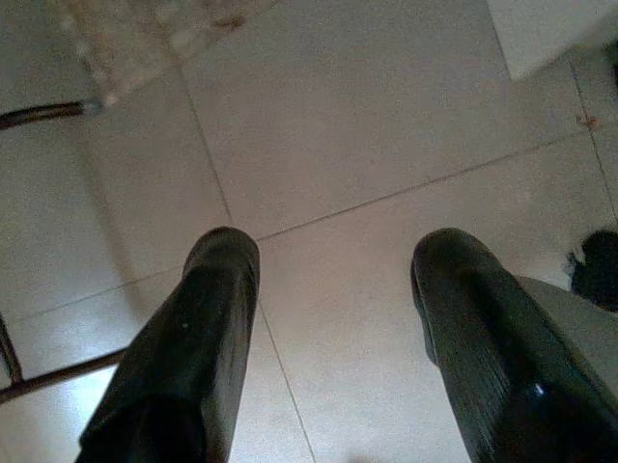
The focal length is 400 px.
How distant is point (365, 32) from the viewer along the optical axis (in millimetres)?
598

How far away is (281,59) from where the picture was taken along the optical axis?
2.030 feet

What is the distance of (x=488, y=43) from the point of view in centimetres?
57.6

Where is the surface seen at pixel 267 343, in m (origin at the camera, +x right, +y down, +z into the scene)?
(-0.076, 0.191, 0.663)

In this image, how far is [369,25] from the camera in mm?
596

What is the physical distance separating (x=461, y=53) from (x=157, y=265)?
593 millimetres

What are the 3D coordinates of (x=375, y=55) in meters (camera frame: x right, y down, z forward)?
(0.095, -0.268, 0.599)

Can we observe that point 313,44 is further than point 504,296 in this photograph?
Yes

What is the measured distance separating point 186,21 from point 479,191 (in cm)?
53.8

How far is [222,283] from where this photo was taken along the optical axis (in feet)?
0.236

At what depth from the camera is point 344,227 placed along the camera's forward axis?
0.630m

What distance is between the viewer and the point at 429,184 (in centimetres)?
60.9

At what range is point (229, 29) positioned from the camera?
627 mm

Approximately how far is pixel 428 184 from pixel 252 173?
0.279 m

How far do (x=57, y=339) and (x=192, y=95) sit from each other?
0.507 metres

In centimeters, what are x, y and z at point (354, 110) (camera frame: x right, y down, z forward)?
(6.5, -18.6, 61.0)

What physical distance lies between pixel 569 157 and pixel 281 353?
54.3cm

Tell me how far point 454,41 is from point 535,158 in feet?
0.697

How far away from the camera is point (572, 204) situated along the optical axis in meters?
0.589

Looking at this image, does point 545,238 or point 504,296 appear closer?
point 504,296
